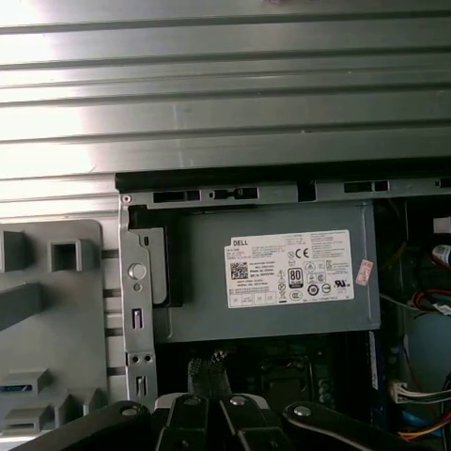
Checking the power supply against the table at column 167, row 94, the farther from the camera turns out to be the table.
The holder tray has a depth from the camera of 37.2 cm.
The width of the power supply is 8.2 cm.
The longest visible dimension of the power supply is 13.6 cm.
